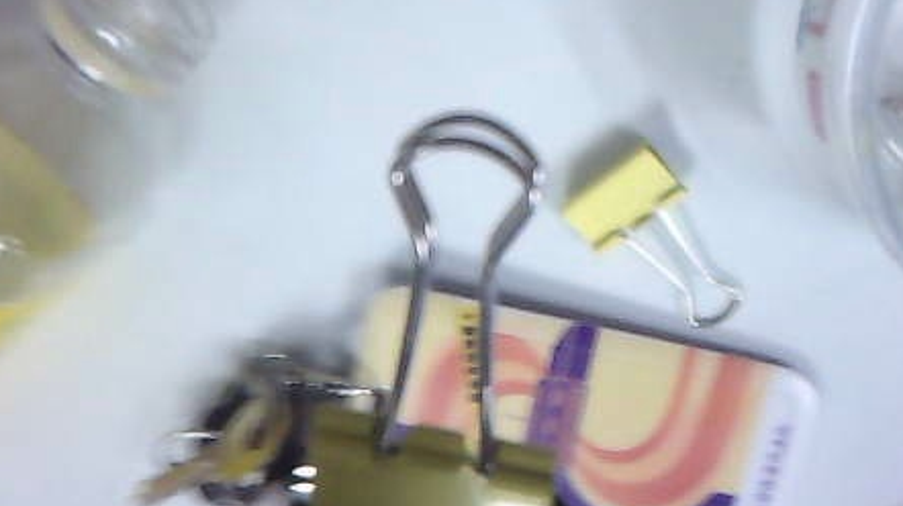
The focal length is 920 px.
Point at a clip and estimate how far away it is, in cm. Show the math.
Location: (638, 192)
Endpoints: (601, 176), (734, 309)
Size in pixels = √((734 - 601)² + (309 - 176)²) = 188 px
True size ≈ 4.7 cm
Depth = focal length · true size / size in pixels = 920 · 4.7 / 188 = 23.0 cm
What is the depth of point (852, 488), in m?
0.230
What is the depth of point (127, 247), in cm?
23.8
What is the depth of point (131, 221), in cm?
23.6
